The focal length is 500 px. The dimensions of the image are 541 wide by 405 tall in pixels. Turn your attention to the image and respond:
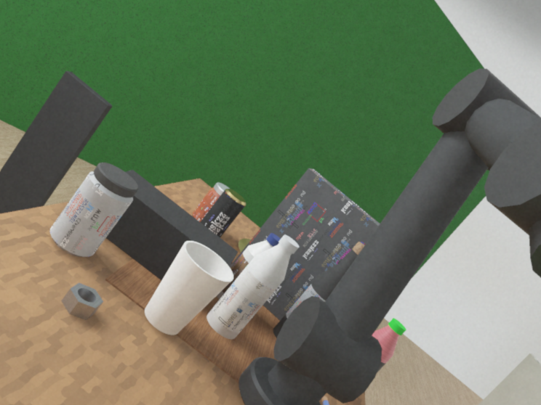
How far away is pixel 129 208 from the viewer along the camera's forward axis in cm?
79.3

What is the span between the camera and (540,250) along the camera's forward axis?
1.281ft

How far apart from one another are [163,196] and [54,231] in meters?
0.219

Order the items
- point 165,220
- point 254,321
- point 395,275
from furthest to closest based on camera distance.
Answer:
point 254,321 → point 165,220 → point 395,275

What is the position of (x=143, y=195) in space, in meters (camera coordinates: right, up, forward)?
(-0.206, 0.011, 0.815)

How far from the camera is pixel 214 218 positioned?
1009 mm

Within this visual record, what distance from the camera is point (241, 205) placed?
100.7 centimetres

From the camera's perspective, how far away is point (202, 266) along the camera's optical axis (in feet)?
2.405

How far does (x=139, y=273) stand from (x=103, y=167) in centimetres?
18.5

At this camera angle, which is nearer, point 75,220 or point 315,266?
point 75,220

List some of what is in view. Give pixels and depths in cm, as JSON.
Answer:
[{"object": "nut", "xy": [82, 301], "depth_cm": 59.6}, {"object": "box", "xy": [315, 234], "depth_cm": 97.3}, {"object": "can", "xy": [224, 212], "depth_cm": 100.4}, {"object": "cup", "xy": [187, 287], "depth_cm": 66.2}]

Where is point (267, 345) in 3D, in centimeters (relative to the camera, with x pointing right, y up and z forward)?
(-0.4, -24.9, 86.8)

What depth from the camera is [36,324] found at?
0.546 m

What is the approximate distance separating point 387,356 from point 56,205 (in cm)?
60.7

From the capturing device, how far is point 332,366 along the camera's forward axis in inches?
25.32

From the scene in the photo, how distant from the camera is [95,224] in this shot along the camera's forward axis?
68.9cm

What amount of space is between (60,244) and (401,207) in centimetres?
47.1

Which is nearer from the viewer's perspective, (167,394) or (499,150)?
(499,150)
